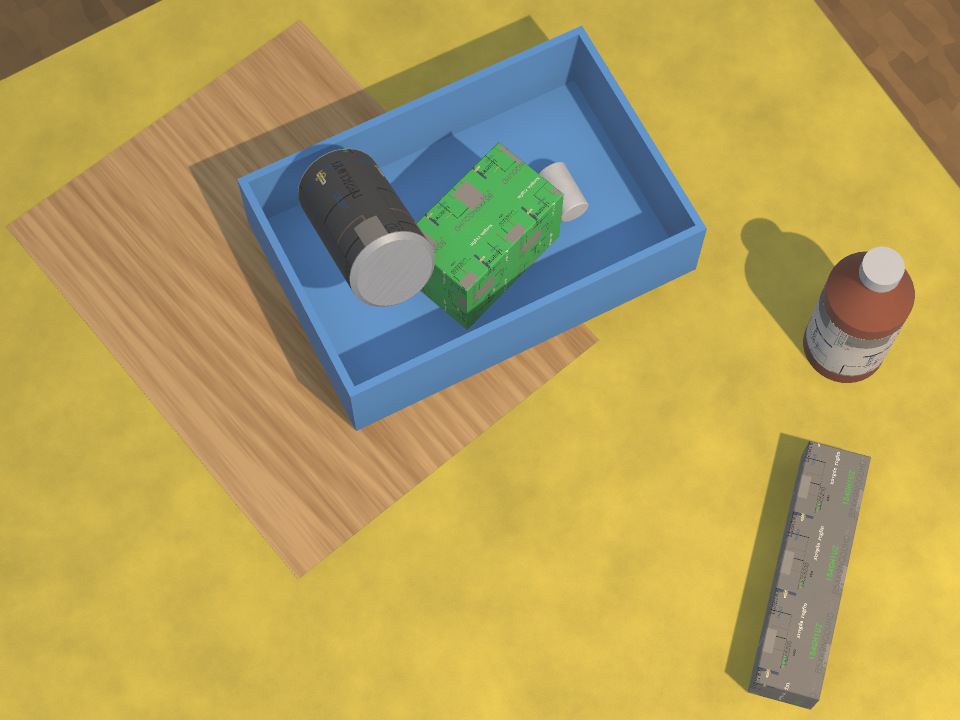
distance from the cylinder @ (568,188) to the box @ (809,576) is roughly 0.4 meters
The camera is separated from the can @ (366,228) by 1.3 meters.
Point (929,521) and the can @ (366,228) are 0.5 meters apart.
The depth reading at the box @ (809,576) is 1.4 meters.
